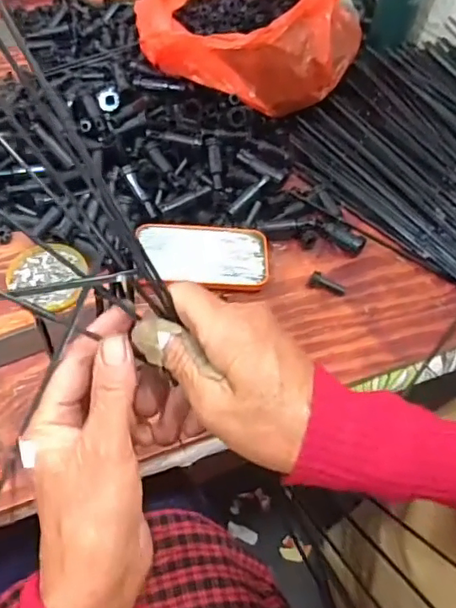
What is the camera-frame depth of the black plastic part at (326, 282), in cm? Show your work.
Edge pixels: (309, 278), (346, 290)
Actual size across the view ≈ 4.2 cm
Size in the image = √((346 − 309)² + (290 − 278)²) = 39 px
Focal length ≈ 550 px
Distance from the camera = focal length × actual size / size in the image = 550 × 4.2 / 39 = 59.2 cm
